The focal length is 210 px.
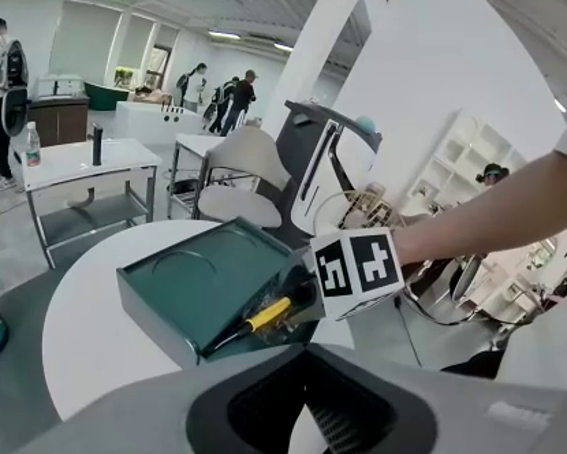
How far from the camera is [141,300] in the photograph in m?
0.200

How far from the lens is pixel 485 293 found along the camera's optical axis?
1831 millimetres

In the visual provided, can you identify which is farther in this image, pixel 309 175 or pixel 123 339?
pixel 309 175

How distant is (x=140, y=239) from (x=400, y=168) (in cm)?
262.0

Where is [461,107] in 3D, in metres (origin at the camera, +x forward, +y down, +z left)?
(1.695, -1.425, -1.967)

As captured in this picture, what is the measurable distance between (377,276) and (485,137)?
276.5 cm

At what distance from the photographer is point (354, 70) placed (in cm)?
219.8

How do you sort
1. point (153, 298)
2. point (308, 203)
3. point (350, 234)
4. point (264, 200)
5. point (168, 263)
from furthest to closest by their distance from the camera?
point (308, 203)
point (264, 200)
point (168, 263)
point (153, 298)
point (350, 234)

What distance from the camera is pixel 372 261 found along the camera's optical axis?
17.5 cm

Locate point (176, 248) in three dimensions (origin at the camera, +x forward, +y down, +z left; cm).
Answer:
(29.1, 3.0, 15.8)

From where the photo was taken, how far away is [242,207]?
3.600 ft

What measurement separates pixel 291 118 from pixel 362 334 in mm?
1596

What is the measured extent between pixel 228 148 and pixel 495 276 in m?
3.142

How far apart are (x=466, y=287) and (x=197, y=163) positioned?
366.1 centimetres

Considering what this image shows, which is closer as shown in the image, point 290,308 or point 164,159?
point 290,308

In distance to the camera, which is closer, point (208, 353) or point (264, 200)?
point (208, 353)

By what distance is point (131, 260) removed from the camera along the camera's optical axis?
32.2 cm

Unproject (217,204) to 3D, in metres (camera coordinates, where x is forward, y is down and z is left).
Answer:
(1.026, -0.115, 0.329)

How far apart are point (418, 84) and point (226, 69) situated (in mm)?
4754

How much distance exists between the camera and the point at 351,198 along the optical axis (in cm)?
144.9

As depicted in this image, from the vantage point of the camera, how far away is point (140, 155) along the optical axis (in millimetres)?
1075

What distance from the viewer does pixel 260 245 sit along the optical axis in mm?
378

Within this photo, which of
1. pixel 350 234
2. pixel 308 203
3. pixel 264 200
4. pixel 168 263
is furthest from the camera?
pixel 308 203
